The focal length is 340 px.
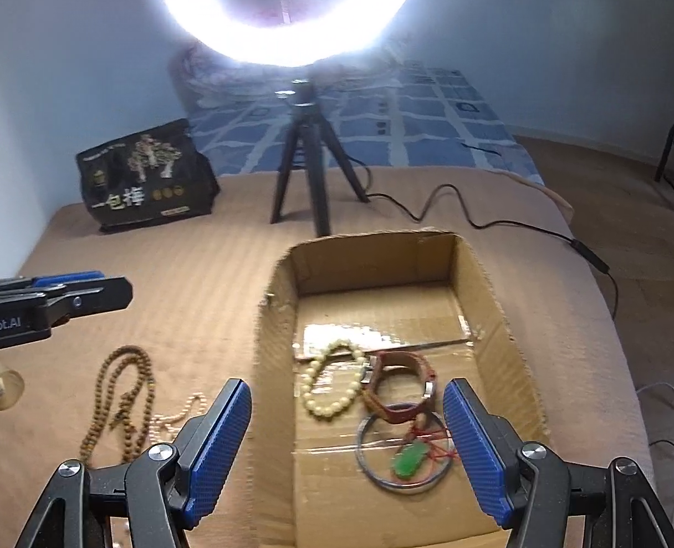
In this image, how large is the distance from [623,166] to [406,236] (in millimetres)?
1724

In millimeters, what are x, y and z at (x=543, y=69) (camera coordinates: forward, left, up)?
(1164, -946, 978)

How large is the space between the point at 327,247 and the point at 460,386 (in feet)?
0.732

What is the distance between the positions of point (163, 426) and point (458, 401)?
26.5cm

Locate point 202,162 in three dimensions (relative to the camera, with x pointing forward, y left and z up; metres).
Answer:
(0.462, 0.201, 0.167)

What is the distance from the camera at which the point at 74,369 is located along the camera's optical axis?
12.00 inches

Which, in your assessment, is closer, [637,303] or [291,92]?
[291,92]

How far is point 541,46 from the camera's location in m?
1.089

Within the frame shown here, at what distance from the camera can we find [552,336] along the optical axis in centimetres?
28.0

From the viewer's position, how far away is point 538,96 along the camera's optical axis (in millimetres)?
1272

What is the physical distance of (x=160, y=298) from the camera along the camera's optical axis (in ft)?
1.221

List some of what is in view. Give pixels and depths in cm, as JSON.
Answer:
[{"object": "black bag", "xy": [147, 178], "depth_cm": 45.4}]

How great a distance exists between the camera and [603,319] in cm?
28.8

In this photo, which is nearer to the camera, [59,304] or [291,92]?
[59,304]

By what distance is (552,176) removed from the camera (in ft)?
3.739

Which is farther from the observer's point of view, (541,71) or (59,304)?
(541,71)

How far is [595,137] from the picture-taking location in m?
1.299

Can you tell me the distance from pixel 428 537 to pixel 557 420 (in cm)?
14.3
